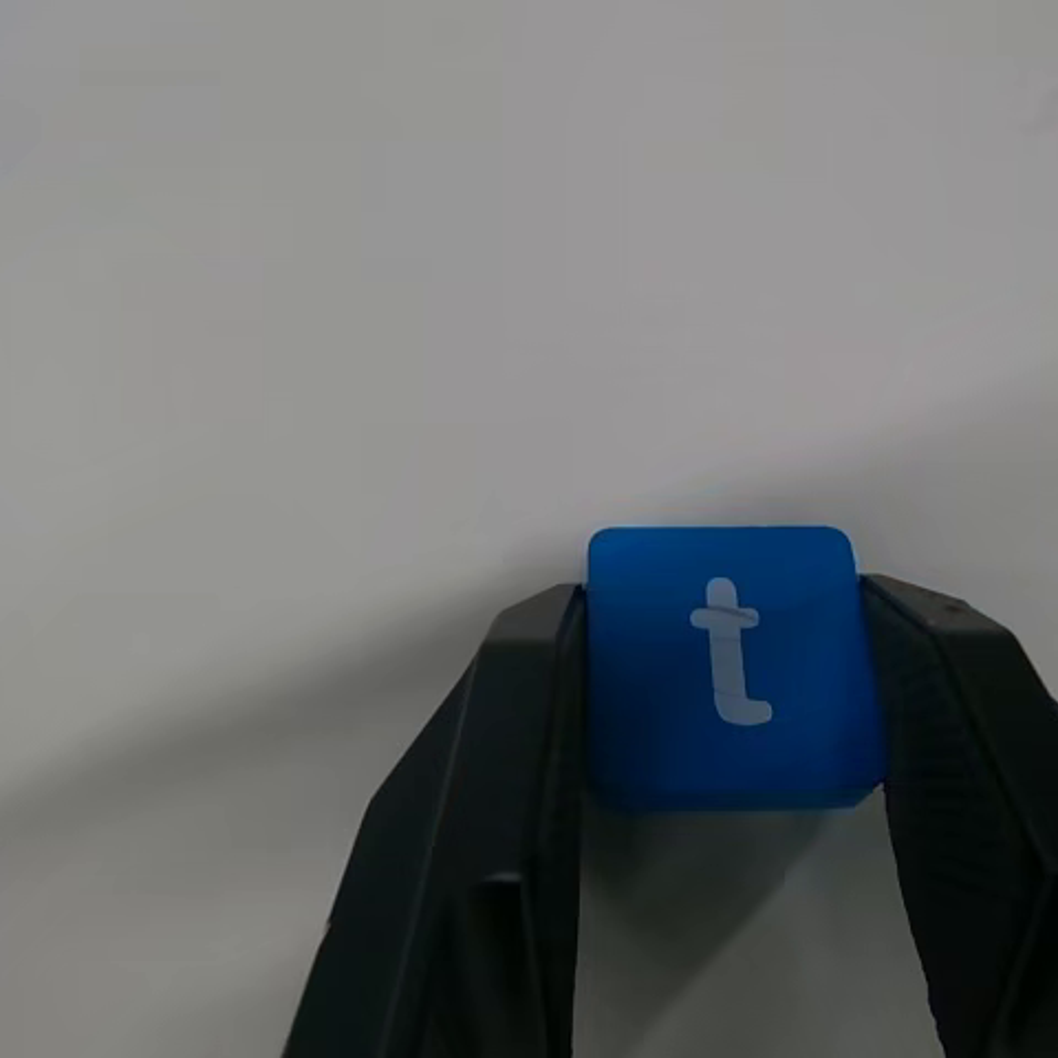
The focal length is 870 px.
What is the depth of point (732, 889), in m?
0.096
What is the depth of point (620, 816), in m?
0.100
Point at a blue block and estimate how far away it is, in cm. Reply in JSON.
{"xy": [724, 662], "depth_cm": 9.1}
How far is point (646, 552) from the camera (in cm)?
9.7
